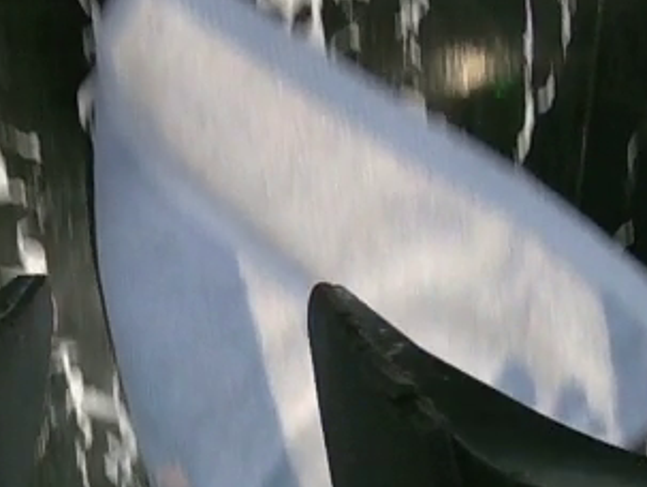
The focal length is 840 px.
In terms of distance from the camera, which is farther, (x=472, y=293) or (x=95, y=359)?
(x=472, y=293)

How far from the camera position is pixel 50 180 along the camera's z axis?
0.226 metres

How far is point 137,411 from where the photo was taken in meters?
0.249

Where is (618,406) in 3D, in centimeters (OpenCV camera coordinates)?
(10.1, 5.6, 31.1)

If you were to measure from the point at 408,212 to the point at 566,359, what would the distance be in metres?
0.080

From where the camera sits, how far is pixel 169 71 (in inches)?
8.95

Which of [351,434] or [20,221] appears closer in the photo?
[351,434]

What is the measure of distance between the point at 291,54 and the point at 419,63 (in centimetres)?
4.0

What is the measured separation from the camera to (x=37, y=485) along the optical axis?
0.255m

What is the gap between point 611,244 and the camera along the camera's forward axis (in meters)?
0.296

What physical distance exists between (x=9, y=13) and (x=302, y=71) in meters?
0.084

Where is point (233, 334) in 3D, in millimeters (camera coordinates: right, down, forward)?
(-27, 27, 249)

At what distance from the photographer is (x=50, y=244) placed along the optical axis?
0.232 m

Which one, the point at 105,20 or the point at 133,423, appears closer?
the point at 105,20

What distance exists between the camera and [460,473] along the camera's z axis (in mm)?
77

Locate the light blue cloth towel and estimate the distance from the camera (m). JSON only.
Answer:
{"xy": [413, 240], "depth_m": 0.268}

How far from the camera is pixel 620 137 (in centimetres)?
28.4

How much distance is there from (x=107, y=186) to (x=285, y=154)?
5.3 centimetres
